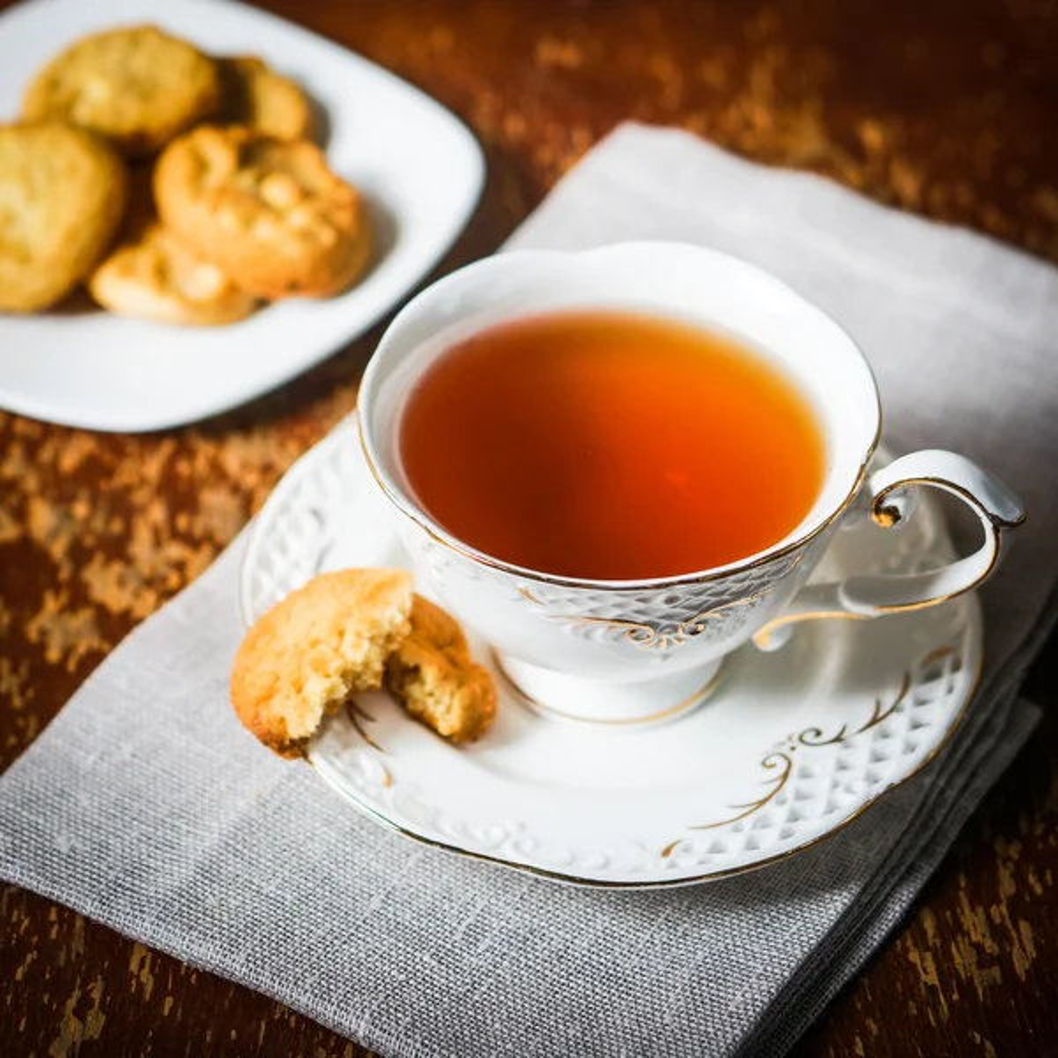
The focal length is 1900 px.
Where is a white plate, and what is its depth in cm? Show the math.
Position in the image: (658, 774)
Edge pixels: (245, 616), (938, 748)
Size in pixels = sqrt((938 - 245)^2 + (748 - 616)^2) = 705 px
Real size ≈ 12.9 cm
Distance = focal length * real size / size in pixels = 1900 * 12.9 / 705 = 34.8 cm
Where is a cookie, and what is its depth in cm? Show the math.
Position in the image: (263, 212)
Edge pixels: (161, 156), (365, 267)
Size in pixels = sqrt((365 - 161)^2 + (267 - 156)^2) = 232 px
Real size ≈ 5.6 cm
Distance = focal length * real size / size in pixels = 1900 * 5.6 / 232 = 45.9 cm
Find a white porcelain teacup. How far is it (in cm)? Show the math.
Position in the image: (697, 607)
Edge pixels: (364, 427), (993, 554)
Size in pixels = sqrt((993 - 364)^2 + (554 - 427)^2) = 642 px
Real size ≈ 11.7 cm
Distance = focal length * real size / size in pixels = 1900 * 11.7 / 642 = 34.6 cm
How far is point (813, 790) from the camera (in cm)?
33.9
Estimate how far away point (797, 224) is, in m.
0.469
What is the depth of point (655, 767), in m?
0.348
